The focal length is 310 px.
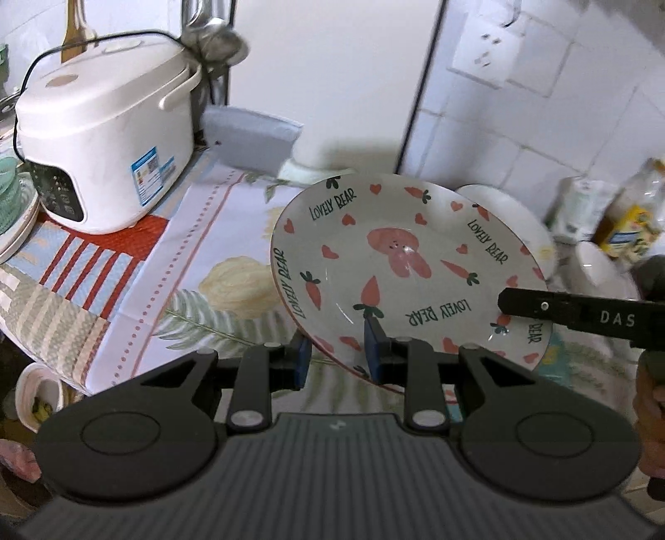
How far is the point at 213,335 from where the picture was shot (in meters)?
0.297

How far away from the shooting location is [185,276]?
0.331 metres

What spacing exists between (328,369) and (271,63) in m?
0.393

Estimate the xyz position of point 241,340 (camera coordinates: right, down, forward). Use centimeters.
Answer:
(-9.6, 8.5, 29.9)

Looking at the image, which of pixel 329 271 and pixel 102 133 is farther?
pixel 102 133

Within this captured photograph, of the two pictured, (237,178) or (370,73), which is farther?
(237,178)

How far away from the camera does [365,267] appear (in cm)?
20.4

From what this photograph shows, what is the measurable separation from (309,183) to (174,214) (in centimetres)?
20.0

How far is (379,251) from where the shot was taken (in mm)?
217

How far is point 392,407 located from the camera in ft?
0.908

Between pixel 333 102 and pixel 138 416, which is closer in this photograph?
pixel 138 416

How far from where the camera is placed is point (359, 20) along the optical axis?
30.8cm

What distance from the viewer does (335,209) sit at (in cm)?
22.1

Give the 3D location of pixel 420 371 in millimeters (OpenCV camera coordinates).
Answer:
(24, 32, 82)

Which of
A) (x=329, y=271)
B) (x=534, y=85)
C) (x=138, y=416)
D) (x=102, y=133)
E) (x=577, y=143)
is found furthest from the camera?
(x=577, y=143)

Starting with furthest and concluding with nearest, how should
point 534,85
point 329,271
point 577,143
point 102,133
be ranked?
point 577,143
point 534,85
point 102,133
point 329,271

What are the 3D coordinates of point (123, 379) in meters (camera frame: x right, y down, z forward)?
(-0.216, 0.124, 0.245)

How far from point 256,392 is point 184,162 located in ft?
1.432

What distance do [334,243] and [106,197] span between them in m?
0.284

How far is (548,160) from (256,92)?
1.601 ft

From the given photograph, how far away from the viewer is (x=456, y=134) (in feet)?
1.436

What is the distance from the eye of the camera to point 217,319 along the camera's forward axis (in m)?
0.308

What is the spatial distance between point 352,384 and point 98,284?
323mm
